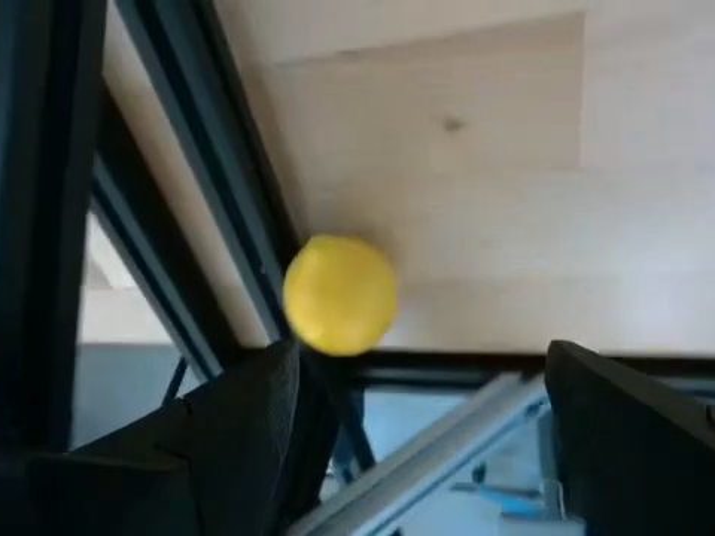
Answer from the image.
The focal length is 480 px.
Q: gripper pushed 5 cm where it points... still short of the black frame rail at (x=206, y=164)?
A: Yes.
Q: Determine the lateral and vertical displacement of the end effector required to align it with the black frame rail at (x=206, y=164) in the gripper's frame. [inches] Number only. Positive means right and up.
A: -2.6, 1.3
